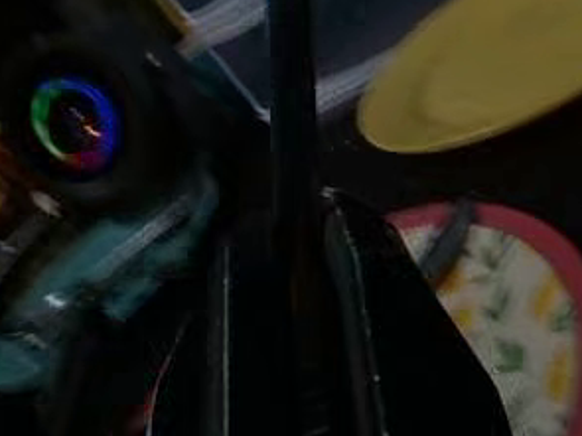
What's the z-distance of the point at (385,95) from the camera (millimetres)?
527 mm
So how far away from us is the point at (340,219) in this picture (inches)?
3.6 in
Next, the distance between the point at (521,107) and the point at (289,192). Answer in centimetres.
35.2 cm
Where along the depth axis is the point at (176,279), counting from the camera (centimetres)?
60.5 cm
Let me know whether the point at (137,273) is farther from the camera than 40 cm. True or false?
true
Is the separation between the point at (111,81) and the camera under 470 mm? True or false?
false
